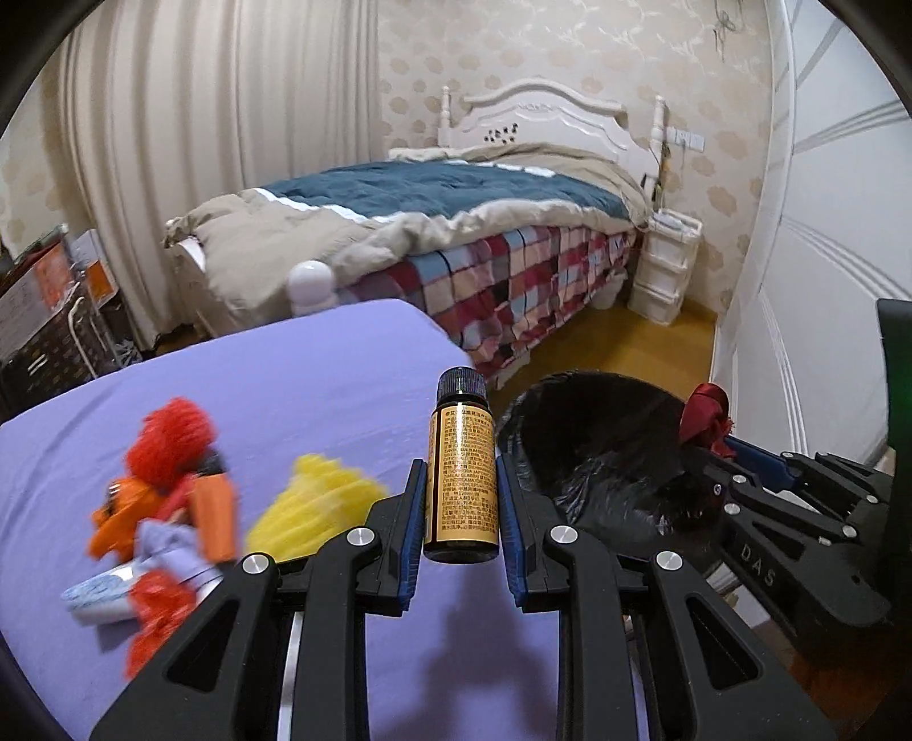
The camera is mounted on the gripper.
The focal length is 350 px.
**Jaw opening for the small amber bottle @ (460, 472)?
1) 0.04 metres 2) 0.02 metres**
2

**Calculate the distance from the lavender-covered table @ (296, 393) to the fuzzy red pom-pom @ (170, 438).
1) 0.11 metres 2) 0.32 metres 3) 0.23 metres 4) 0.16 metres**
1

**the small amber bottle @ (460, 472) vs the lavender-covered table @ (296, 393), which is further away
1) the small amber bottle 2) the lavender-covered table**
2

